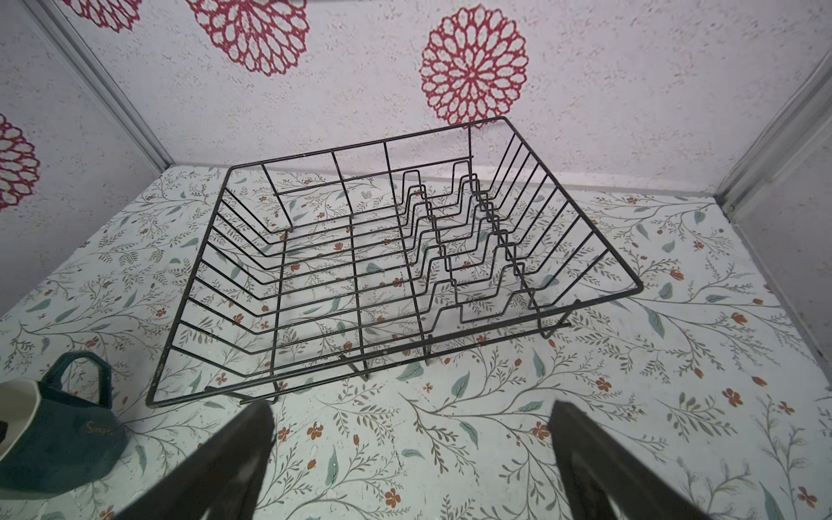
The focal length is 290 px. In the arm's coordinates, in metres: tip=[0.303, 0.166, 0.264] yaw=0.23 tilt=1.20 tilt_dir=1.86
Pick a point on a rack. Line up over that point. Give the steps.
Rack: pixel (405, 250)
Going straight down, the gripper lands at: (444, 491)
Gap right in the picture ≈ -0.039 m
Gap up in the picture ≈ 0.290 m
Picture right, in the arm's axes = (cos(yaw), sin(yaw)) = (cos(0.23), sin(0.23)) = (0.974, 0.228)
Picture up, in the arm's axes = (-sin(yaw), cos(yaw)) = (-0.228, 0.974)
Move = gap right × picture right + gap up × picture up = -0.039 × (0.974, 0.228) + 0.290 × (-0.228, 0.974) = (-0.104, 0.274) m
Goal = tip + move = (0.303, 0.166) + (-0.104, 0.274) = (0.199, 0.440) m
Length of the move = √((-0.104)² + 0.274²) = 0.293 m
Lined up already (within 0.02 m)? 0.293 ≥ 0.02, so no
